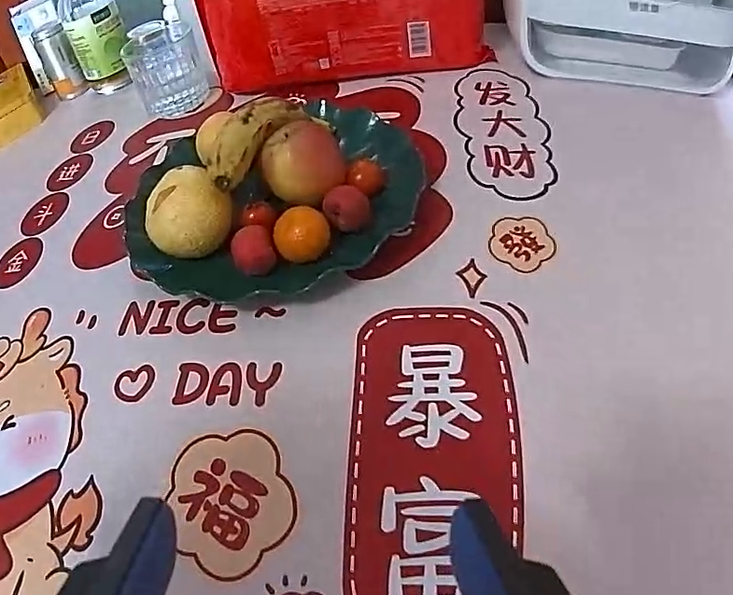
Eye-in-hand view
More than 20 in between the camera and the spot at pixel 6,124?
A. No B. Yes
B
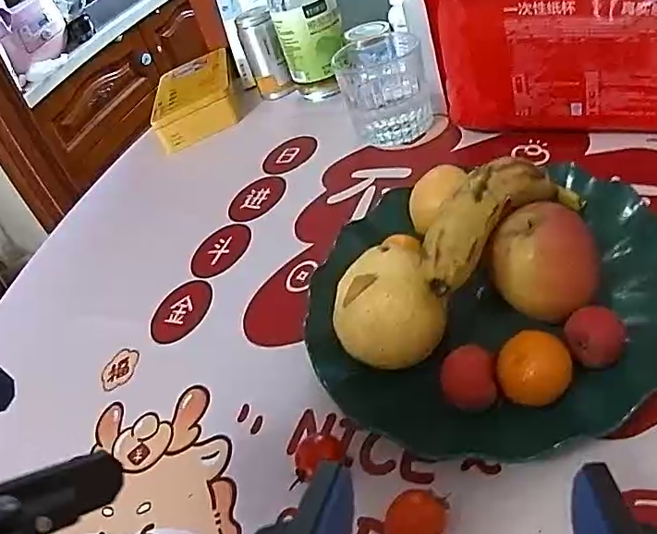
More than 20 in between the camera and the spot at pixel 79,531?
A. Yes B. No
B
